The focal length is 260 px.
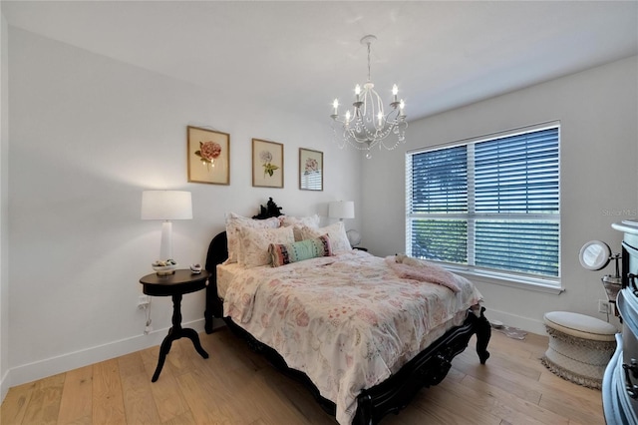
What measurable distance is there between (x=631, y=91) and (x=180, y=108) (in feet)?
13.8

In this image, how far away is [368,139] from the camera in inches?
79.3

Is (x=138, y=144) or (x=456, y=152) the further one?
(x=456, y=152)

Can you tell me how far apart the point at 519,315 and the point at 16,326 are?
461 centimetres

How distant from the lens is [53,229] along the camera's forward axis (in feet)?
6.85

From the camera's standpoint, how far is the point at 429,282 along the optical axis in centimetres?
190

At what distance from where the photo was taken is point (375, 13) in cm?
176

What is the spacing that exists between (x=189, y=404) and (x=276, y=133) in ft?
9.61

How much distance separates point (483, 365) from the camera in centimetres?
217

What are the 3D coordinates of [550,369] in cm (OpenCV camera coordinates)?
(187, 127, 209)

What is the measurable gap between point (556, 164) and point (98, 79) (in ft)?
14.8

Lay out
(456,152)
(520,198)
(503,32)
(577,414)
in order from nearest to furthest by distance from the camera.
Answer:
(577,414), (503,32), (520,198), (456,152)

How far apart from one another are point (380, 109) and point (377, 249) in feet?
7.41

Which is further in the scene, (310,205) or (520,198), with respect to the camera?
(310,205)

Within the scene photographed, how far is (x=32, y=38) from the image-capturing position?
2008 mm

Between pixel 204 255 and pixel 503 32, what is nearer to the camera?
pixel 503 32

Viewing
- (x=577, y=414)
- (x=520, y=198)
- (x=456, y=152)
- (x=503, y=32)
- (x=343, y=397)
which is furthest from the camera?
(x=456, y=152)

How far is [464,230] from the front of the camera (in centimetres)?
342

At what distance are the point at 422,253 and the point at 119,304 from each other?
369 cm

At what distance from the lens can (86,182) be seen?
7.27ft

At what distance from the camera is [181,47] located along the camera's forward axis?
84.7 inches

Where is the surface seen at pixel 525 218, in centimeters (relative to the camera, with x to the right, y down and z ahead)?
(233, 7, 290)

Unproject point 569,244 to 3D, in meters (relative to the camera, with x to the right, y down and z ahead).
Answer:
(2.52, 0.33, 2.59)
